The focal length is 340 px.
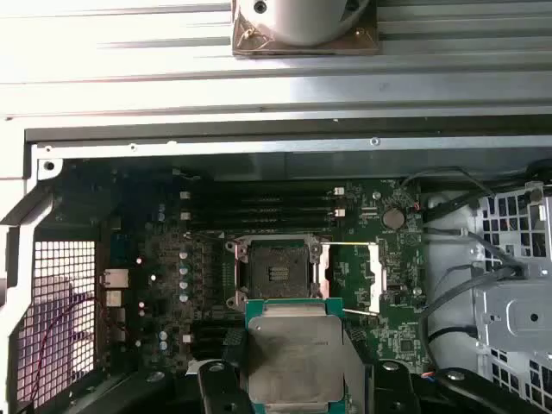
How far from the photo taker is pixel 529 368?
280mm

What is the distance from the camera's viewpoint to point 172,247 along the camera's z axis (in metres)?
0.340

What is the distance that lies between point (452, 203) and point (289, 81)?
0.214 meters

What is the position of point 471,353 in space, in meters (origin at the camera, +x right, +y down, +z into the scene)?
(0.198, 0.142, 0.339)

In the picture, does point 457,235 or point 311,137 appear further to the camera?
point 457,235

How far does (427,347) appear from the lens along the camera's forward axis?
320mm

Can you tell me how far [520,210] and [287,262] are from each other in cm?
20.7

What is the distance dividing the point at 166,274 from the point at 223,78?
0.722 ft

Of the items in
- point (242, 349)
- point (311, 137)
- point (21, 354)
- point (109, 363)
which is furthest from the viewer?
point (109, 363)

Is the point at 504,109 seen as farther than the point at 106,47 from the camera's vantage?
No

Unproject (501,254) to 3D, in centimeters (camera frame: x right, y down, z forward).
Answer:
(20.6, 4.0, 30.6)

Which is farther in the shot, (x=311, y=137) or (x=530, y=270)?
(x=530, y=270)

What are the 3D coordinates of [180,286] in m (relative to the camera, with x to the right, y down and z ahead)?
(-0.089, 0.073, 0.328)

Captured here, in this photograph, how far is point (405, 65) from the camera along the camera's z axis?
0.372 meters

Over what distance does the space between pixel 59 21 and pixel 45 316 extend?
34.1 centimetres

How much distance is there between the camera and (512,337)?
0.248 m

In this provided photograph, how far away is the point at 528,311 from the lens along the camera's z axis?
9.80 inches

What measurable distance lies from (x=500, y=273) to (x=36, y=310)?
340mm

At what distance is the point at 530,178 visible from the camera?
29.8 centimetres

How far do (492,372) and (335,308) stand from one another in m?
0.263

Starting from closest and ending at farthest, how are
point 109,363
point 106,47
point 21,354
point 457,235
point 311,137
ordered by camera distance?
point 311,137
point 21,354
point 109,363
point 457,235
point 106,47

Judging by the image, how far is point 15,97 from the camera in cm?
38.3

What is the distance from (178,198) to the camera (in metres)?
0.343
